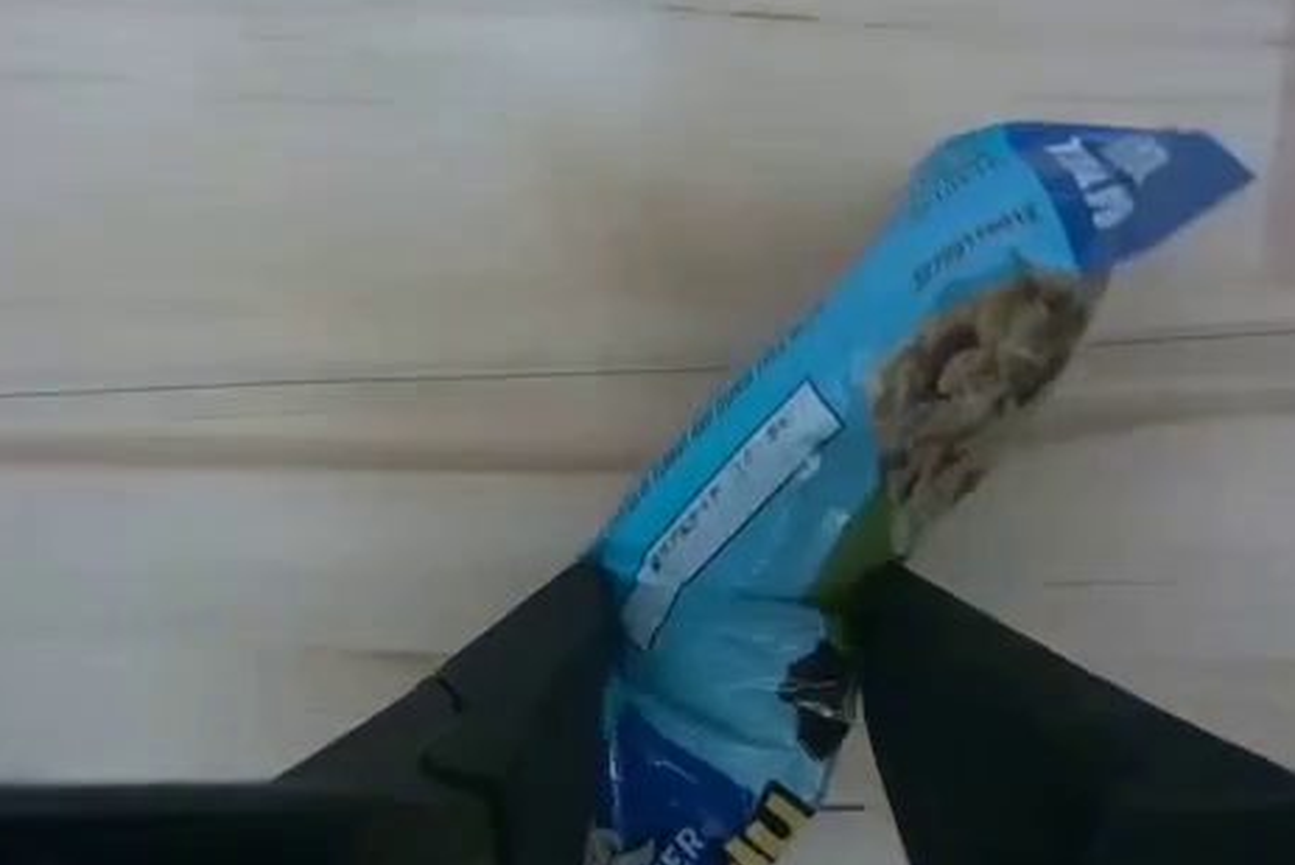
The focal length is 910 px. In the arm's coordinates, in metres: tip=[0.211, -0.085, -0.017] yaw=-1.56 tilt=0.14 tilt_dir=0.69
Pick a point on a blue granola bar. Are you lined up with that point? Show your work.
Blue granola bar: at (865, 466)
Spot straight below the gripper: (729, 595)
Offset right in the image ≈ 0.012 m
Offset up in the image ≈ 0.022 m
Image right, in the arm's axes = (cos(yaw), sin(yaw)) = (cos(-1.56), sin(-1.56)) = (0.011, -1.000)
Image up, in the arm's axes = (-sin(yaw), cos(yaw)) = (1.000, 0.011)
Move = offset right × image right + offset up × image up = 0.012 × (0.011, -1.000) + 0.022 × (1.000, 0.011) = (0.022, -0.012) m
Target = tip + move = (0.211, -0.085) + (0.022, -0.012) = (0.233, -0.097) m
Length of the move = √(0.022² + (-0.012)²) = 0.025 m
Lined up (within 0.02 m)? 0.025 ≥ 0.02, so no
